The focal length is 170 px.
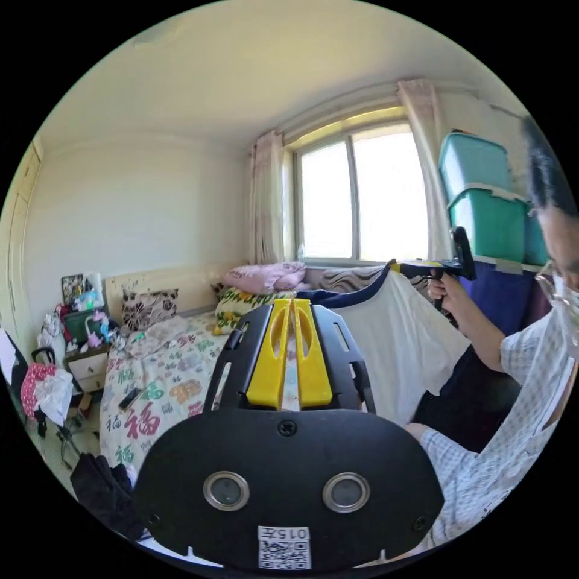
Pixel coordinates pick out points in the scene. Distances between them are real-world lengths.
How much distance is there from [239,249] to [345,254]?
1.34 m

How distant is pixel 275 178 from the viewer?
1.53 metres

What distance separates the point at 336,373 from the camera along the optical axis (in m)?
0.07

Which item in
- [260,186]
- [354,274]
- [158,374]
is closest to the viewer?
[158,374]

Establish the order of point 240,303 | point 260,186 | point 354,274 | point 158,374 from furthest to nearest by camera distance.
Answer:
point 260,186 > point 240,303 > point 354,274 > point 158,374

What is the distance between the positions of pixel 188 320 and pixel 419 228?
7.217 ft

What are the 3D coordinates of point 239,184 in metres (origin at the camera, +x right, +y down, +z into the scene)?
(-0.693, -1.463, 1.907)

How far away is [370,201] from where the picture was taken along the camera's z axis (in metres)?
1.24

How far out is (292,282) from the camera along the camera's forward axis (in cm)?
137.7

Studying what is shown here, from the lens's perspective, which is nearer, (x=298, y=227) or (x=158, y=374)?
(x=158, y=374)

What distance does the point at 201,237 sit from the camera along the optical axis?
1715 millimetres

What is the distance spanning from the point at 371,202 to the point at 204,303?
77.20 inches

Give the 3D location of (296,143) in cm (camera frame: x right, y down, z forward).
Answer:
(5.6, -167.7, 143.0)

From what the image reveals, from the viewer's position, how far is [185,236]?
1.58m

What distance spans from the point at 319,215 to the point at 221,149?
5.241 feet

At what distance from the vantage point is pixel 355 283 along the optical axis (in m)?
1.09

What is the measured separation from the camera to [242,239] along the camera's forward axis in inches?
83.13

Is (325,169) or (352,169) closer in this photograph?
(352,169)

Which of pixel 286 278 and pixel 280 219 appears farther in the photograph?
pixel 280 219

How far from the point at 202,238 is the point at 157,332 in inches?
44.96

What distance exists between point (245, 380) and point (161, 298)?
170.5 cm

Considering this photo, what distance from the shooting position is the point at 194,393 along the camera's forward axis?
2.122ft

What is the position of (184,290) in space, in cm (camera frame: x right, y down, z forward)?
(-112.7, -5.2, 158.6)
